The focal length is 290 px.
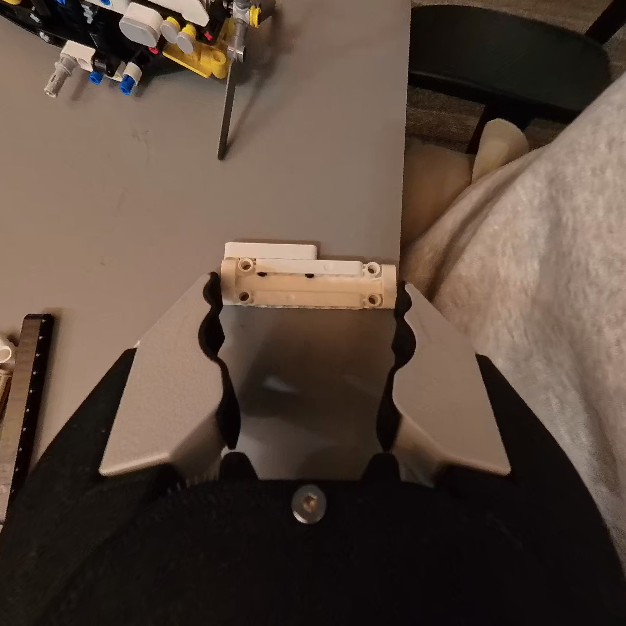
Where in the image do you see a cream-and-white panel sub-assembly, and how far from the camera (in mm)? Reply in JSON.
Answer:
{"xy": [307, 282], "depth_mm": 147}

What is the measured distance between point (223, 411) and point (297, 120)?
171mm

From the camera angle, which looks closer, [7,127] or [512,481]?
[512,481]

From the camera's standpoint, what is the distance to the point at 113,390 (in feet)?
0.249

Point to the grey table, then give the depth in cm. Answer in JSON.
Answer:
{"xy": [119, 187], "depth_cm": 15.4}

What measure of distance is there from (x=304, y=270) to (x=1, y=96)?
0.642 feet

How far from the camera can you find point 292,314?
148mm

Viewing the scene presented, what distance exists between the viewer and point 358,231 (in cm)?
15.9

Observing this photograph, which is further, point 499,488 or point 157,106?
point 157,106

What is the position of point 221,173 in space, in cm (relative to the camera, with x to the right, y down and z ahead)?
(-5.1, -7.8, 16.0)

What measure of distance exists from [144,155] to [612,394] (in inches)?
9.41

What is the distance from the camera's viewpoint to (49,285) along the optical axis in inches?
5.59

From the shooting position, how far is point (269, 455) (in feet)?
0.443

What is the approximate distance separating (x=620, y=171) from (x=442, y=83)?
0.204 meters

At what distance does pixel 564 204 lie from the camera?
0.424 ft

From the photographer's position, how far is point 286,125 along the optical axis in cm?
16.8

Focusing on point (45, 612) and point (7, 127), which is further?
point (7, 127)

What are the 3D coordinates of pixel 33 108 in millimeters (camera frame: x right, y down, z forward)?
(-156, -114, 158)

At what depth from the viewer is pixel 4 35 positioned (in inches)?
6.52
